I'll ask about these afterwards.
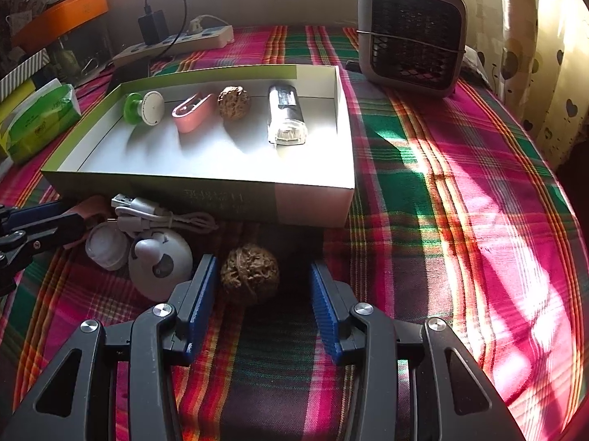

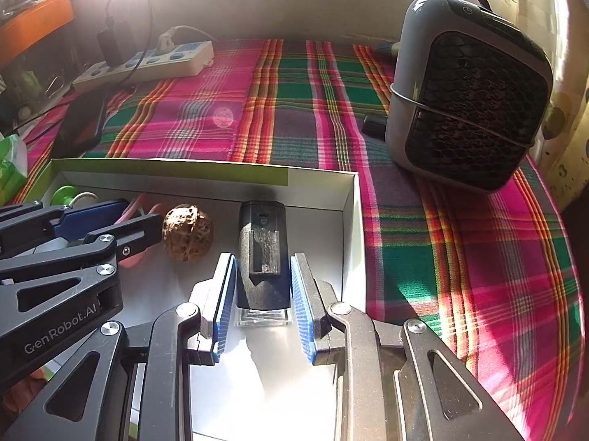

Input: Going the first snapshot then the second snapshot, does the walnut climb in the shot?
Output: No
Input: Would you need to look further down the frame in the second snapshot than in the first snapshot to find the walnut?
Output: Yes
